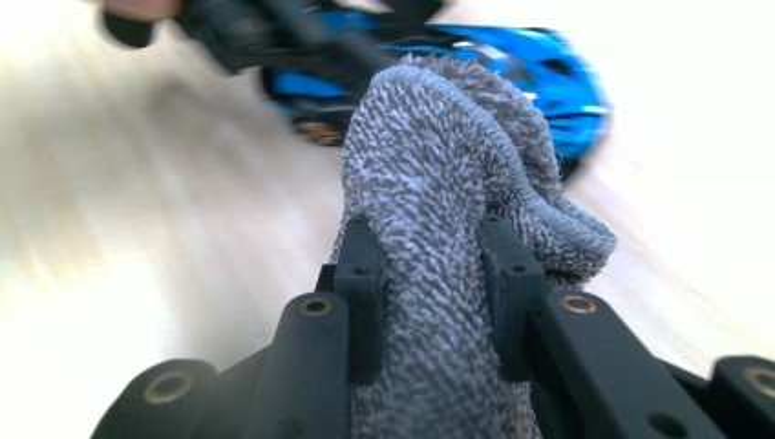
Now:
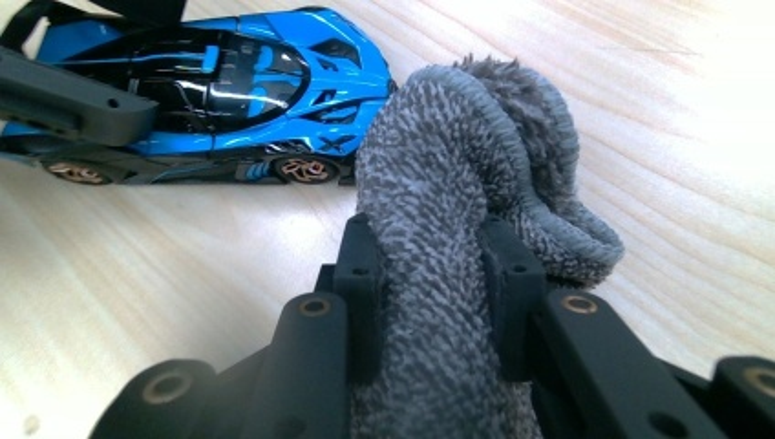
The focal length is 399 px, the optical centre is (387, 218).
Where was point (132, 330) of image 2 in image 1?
hidden
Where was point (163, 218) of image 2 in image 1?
hidden
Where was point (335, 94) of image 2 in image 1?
[560, 106]
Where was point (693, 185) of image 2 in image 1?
out of view
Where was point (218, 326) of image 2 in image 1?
hidden
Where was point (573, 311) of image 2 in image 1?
on the gripper
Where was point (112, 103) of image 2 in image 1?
moved
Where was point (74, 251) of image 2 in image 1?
[302, 197]
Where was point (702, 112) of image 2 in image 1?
out of view
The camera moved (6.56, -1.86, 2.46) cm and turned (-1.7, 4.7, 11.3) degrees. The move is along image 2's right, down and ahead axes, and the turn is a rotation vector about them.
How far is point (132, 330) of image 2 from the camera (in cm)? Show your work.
Match in image 1: hidden, so can't triangulate
Depth ≈ 13.8 cm
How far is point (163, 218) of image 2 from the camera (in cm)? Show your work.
Match in image 1: hidden, so can't triangulate
Depth ≈ 15.3 cm
